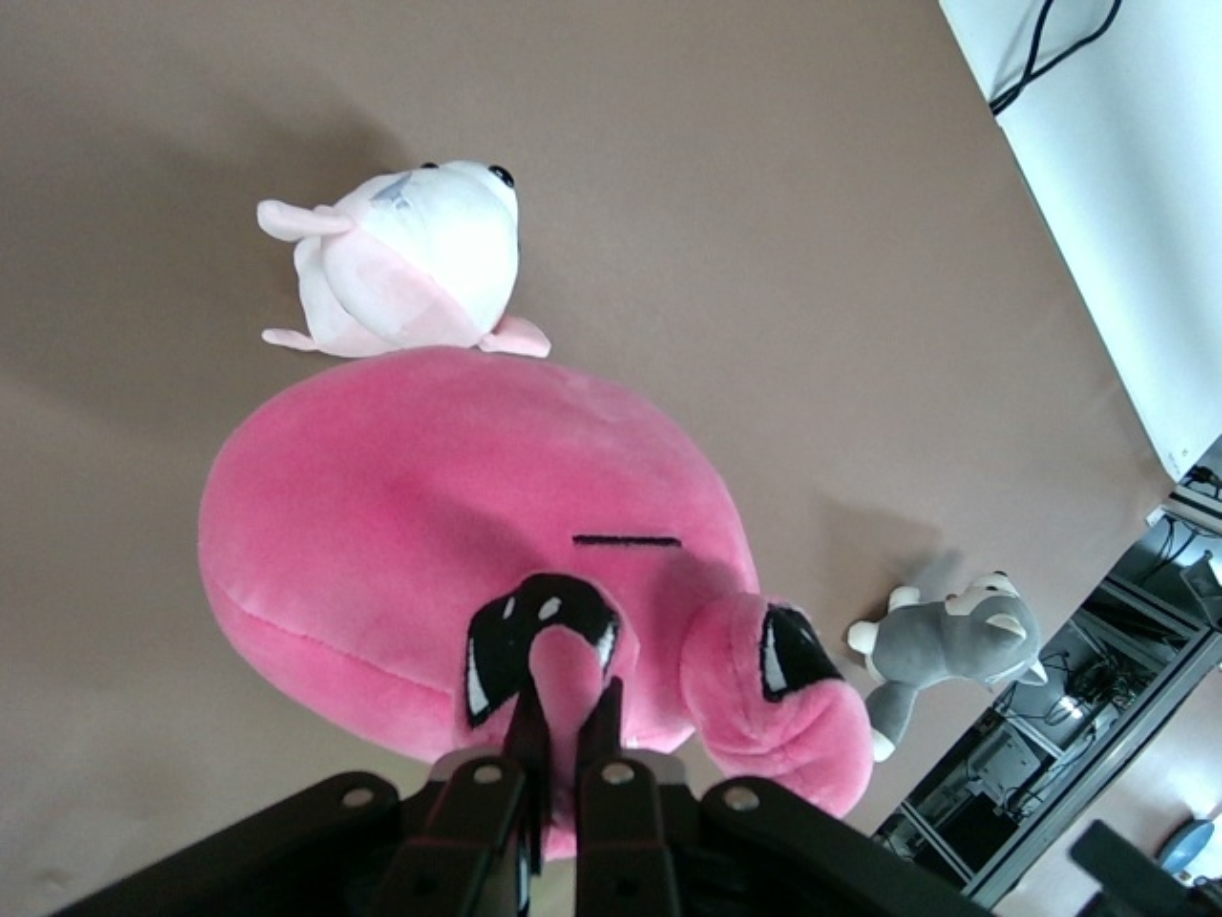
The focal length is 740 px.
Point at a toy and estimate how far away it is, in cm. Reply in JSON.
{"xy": [419, 518], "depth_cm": 19.4}
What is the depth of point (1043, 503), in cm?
97.9
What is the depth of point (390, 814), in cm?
11.0
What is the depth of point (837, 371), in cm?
73.2
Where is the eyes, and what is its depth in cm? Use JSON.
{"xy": [503, 650], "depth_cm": 16.0}
